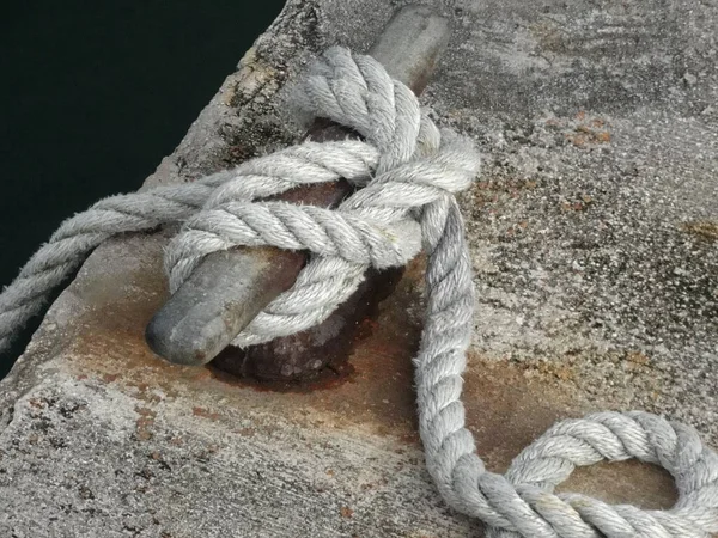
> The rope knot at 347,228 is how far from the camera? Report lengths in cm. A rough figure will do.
117 centimetres
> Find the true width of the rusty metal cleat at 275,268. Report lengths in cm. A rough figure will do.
15 centimetres
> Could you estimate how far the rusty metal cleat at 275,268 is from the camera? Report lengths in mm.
1153 millimetres
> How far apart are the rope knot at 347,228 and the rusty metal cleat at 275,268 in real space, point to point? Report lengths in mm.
69 millimetres
